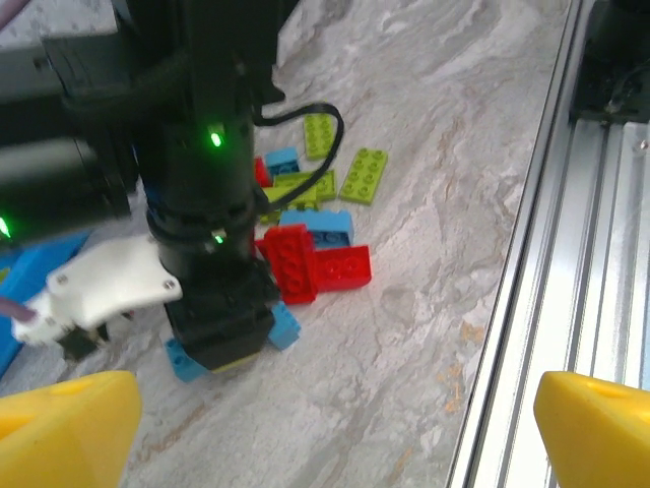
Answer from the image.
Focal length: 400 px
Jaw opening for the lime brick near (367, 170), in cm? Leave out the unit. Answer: 3.2
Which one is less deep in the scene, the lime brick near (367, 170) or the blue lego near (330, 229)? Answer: blue lego
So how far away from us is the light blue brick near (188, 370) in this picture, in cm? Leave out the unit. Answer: 30.4
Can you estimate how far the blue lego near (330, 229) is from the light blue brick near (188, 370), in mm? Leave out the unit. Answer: 160
